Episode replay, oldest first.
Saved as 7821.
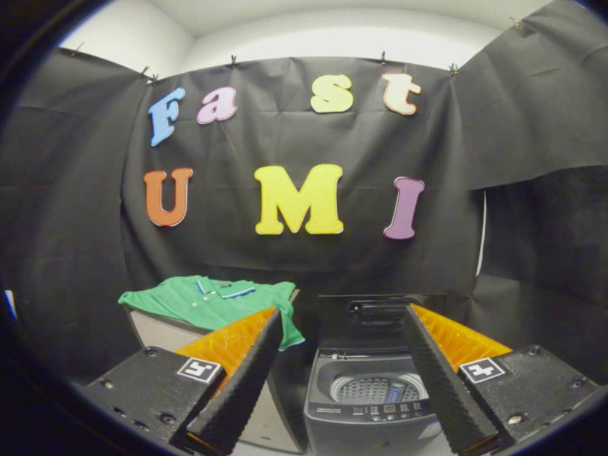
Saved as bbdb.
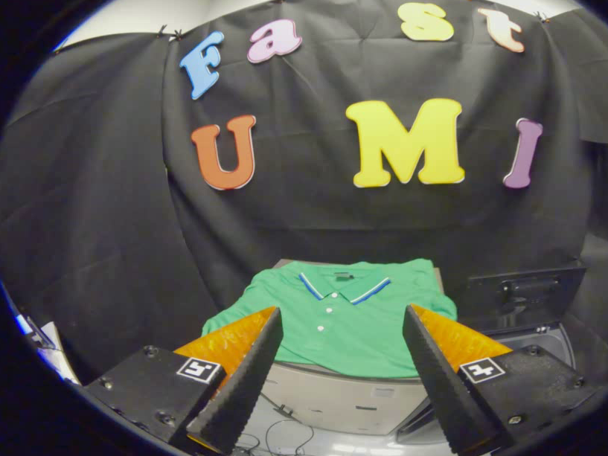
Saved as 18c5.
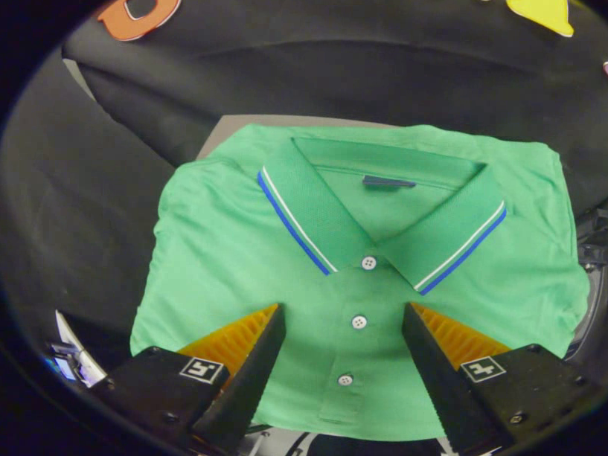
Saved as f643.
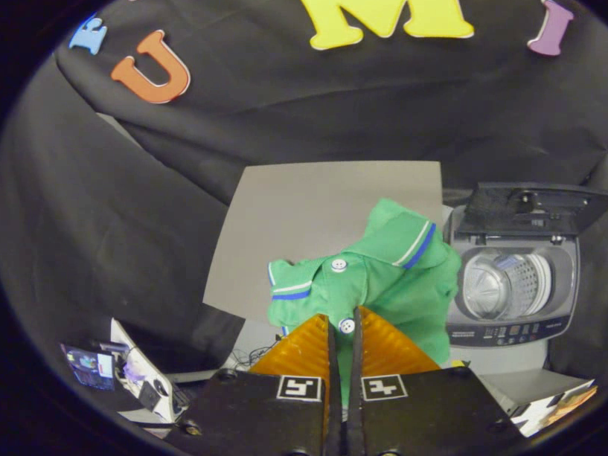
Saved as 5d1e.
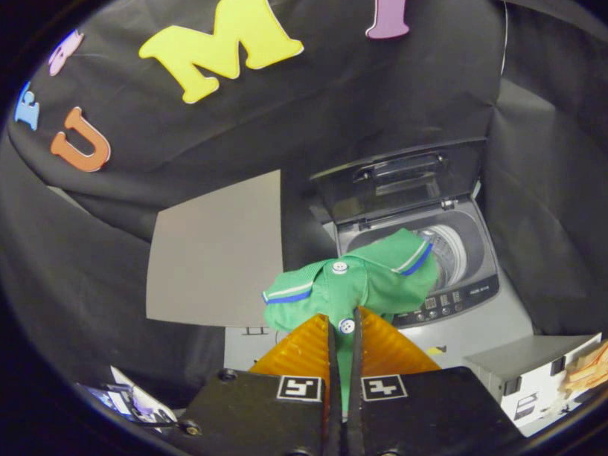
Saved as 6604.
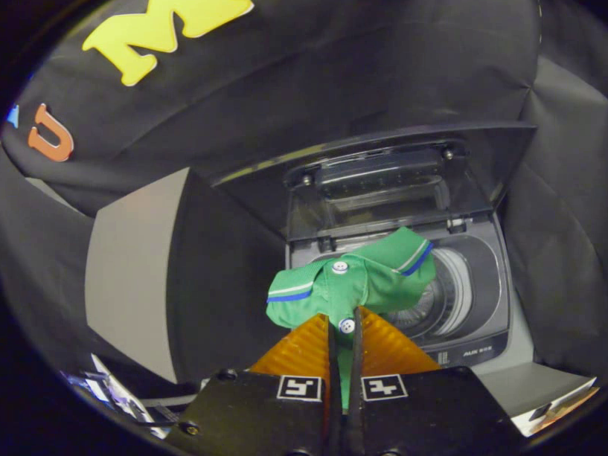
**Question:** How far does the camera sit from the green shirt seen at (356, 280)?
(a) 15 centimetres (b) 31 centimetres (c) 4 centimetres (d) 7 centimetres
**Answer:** a

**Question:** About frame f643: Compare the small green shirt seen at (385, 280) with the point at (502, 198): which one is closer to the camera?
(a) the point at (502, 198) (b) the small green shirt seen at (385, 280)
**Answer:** b

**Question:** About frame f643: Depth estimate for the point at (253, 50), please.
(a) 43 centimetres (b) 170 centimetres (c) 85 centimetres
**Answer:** a

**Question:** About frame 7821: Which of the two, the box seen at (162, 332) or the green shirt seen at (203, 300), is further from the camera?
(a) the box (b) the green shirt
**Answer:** b

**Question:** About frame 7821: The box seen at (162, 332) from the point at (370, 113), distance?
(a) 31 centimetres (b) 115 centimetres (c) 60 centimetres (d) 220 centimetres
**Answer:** b

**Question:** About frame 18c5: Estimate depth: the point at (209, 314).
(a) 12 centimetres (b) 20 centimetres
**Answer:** b

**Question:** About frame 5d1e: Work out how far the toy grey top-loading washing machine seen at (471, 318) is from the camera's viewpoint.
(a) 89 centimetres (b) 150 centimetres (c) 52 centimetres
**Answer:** a

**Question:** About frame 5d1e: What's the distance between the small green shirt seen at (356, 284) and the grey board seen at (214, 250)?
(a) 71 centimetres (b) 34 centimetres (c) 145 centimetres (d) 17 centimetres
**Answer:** b

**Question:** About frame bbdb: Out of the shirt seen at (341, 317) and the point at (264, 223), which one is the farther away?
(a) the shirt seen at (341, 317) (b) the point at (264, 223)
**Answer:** b

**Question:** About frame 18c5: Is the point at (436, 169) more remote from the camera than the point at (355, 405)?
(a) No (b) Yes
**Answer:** b

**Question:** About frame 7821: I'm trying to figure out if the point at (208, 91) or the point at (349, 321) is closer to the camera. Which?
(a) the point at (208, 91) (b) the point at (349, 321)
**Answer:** b

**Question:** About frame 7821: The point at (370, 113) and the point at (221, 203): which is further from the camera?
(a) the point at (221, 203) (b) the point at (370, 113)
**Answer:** a

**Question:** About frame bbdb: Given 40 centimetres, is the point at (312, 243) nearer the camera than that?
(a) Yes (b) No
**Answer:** b

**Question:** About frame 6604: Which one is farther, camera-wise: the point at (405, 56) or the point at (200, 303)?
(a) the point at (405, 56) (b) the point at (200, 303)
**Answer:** a

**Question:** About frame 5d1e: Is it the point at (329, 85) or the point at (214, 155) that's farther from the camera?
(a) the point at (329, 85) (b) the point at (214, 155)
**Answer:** b

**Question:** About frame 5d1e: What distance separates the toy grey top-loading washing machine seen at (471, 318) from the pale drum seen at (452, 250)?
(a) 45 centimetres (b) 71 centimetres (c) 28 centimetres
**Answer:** b

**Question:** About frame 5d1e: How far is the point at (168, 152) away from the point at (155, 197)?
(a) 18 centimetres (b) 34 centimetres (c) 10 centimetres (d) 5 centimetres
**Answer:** b

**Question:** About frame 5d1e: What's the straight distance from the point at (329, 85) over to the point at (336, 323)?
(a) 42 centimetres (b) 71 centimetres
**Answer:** b

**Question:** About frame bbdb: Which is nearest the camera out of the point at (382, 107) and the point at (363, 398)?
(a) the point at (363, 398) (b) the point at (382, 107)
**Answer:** a

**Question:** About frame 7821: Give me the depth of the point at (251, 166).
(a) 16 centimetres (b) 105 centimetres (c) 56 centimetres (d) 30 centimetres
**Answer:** b

